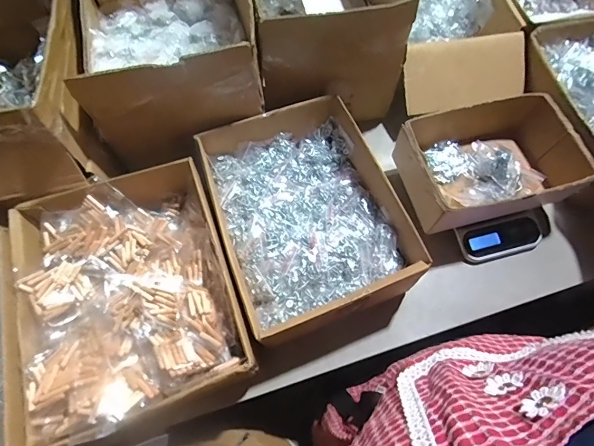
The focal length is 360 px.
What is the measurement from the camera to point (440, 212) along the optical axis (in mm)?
503

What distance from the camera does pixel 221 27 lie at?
2.034ft

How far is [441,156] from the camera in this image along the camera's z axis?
609 millimetres

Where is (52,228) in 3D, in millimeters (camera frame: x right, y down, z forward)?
(-327, 8, 497)

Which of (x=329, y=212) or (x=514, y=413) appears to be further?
(x=329, y=212)

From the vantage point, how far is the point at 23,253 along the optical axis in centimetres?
47.0

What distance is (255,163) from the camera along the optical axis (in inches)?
23.49

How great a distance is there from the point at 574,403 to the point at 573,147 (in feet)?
1.636

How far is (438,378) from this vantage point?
0.939ft

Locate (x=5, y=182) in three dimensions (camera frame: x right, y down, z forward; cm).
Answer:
(-38.0, -5.3, 48.7)

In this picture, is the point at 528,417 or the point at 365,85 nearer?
the point at 528,417

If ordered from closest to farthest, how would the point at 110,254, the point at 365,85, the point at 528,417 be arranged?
the point at 528,417
the point at 110,254
the point at 365,85

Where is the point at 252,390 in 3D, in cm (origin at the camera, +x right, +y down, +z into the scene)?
(-6.2, 23.3, 51.1)

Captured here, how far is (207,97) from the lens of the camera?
0.520m

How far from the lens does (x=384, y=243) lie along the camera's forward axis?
1.713 ft

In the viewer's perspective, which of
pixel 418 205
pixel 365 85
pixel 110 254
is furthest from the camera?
pixel 365 85

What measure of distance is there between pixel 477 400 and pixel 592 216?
0.533m

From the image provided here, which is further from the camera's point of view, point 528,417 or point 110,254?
point 110,254

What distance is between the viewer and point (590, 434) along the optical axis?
18.6 cm

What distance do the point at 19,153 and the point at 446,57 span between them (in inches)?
25.32

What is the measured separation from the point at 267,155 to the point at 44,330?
38.5 centimetres

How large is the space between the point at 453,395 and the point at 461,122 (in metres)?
0.479

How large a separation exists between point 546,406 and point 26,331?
521 millimetres
